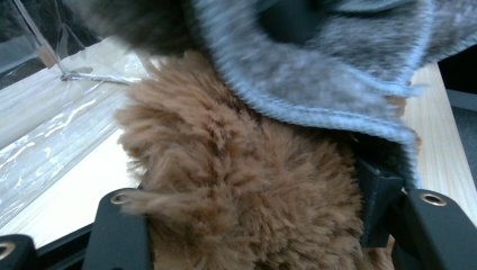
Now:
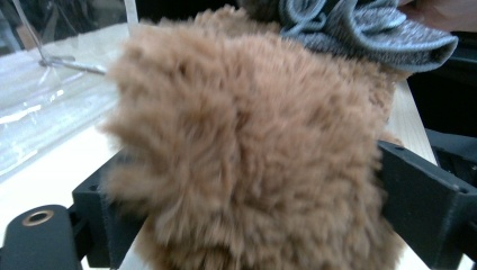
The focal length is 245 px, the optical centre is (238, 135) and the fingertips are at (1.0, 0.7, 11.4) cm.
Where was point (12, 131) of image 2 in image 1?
[47, 145]
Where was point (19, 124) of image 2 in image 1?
[52, 138]
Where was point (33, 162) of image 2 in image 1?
[65, 173]
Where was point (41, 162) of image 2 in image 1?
[73, 172]
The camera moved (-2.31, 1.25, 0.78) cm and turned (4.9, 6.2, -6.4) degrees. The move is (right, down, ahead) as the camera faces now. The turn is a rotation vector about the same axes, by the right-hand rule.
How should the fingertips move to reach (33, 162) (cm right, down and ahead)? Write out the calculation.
Match in image 1: (65, 173)
Lens distortion: small
Corrected for the turn = (65, 173) rotated by (-4.9, -6.2, 6.4) degrees = (14, 176)
Shift in x = 14 − 33 = -19 px
Pixels from centre = 14 − 238 = -224 px
Depth = (focal length × move right − pixels from centre × move ahead) / shift = (245 × (-2.31) − (-224) × 0.78) / (-19) = (-565.95 − (-174.72)) / (-19) = -391.23 / (-19) = 20.6 cm
Right of the camera ≈ -17.5 cm
Down from the camera ≈ 2.3 cm
From the fingertips = (right, down, depth) − fingertips = (-17.5, 2.3, 20.6) − (1.0, 0.7, 11.4) = (-18.5, 1.6, 9.2) cm
Between the fingers? no
